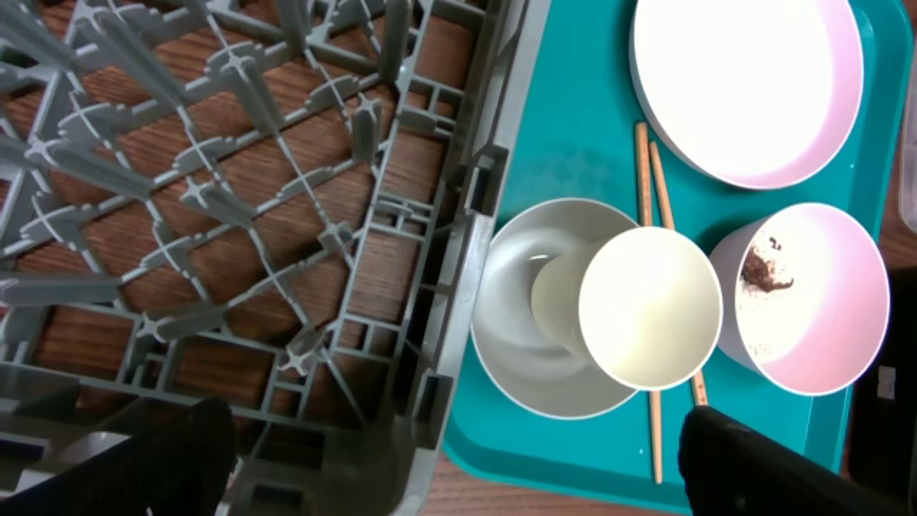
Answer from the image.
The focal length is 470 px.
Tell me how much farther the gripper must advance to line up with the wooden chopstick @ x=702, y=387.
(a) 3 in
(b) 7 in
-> (b)
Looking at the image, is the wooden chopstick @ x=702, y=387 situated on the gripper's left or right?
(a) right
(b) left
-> (a)
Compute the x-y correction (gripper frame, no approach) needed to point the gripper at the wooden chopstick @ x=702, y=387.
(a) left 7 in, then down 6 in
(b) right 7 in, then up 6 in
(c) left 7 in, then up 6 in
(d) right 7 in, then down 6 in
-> (d)
